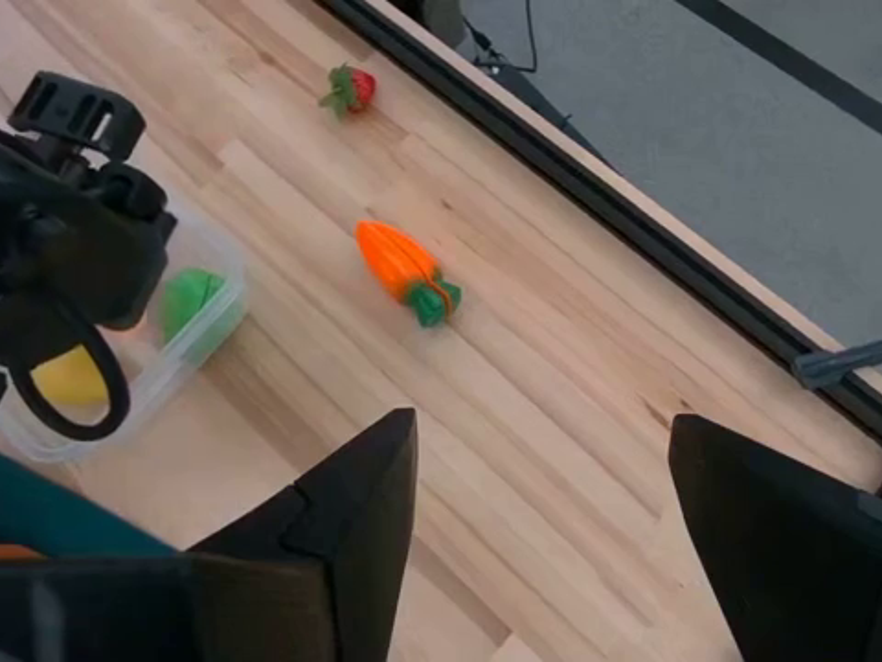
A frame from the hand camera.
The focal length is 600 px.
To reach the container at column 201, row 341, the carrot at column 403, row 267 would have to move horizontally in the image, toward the left.
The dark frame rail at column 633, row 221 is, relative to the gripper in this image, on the right.
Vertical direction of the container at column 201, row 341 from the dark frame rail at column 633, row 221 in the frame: down
